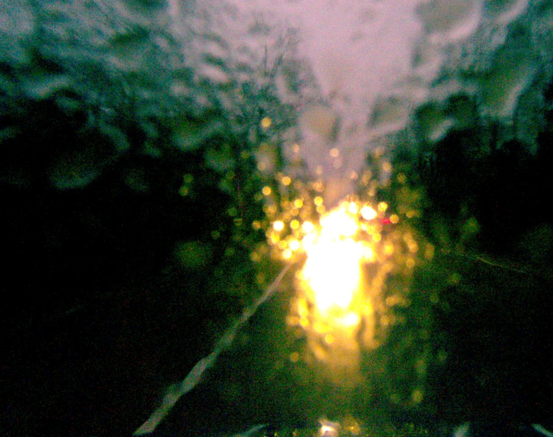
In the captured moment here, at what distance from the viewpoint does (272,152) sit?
3529 centimetres

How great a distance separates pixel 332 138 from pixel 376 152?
2110cm

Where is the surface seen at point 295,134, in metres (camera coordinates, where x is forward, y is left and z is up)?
(68.61, -3.37, 14.27)

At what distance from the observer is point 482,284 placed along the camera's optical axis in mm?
8812

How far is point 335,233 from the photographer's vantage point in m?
27.2

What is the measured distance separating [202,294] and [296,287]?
2241 millimetres

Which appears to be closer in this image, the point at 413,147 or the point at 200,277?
the point at 200,277

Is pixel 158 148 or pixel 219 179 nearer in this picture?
pixel 158 148

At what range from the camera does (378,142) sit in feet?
175

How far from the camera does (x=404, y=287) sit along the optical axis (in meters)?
8.89

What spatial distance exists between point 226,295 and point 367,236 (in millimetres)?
20938

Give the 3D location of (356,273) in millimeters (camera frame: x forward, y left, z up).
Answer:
(11689, -2379, -1627)

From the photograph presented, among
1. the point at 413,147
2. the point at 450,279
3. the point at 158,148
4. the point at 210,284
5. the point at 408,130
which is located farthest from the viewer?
the point at 413,147

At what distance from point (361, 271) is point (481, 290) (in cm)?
424

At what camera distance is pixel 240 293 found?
31.1 feet

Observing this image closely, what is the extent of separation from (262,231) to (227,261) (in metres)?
34.2

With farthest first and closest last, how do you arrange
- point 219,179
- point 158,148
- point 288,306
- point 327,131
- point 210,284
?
point 327,131, point 219,179, point 158,148, point 210,284, point 288,306

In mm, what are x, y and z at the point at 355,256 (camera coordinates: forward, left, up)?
(16429, -3285, -1561)

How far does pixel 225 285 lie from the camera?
11033mm

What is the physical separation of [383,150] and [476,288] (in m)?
50.2

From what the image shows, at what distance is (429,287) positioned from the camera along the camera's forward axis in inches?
351

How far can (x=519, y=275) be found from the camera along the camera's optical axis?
1052 cm

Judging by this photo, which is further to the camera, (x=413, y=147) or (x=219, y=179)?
(x=413, y=147)
